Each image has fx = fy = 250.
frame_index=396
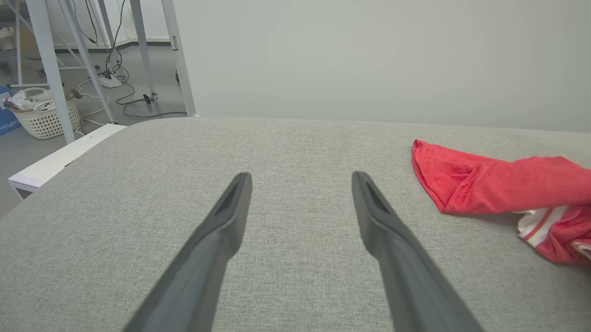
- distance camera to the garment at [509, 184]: 24.5 centimeters.
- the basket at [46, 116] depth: 102.8 centimeters.
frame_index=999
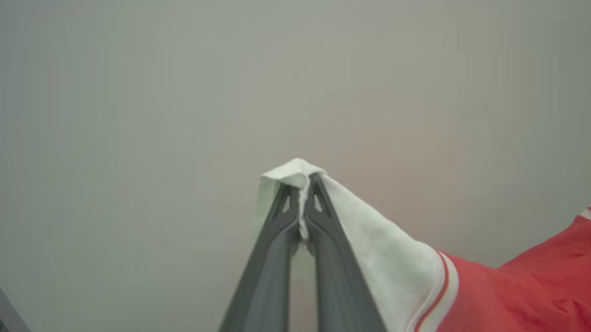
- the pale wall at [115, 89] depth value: 26.8 centimeters.
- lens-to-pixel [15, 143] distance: 26.7 centimeters.
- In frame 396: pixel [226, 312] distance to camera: 18.1 centimeters.
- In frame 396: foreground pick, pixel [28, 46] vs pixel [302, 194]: Pixel [302, 194].
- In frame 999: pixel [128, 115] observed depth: 27.9 centimeters.
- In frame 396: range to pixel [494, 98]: 61.5 centimeters.
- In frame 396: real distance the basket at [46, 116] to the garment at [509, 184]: 152.5 centimeters.
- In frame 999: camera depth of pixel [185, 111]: 28.7 centimeters.
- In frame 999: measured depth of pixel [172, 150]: 30.0 centimeters.
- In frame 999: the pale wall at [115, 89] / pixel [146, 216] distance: 16.0 centimeters.
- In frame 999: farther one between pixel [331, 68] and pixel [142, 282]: Pixel [142, 282].
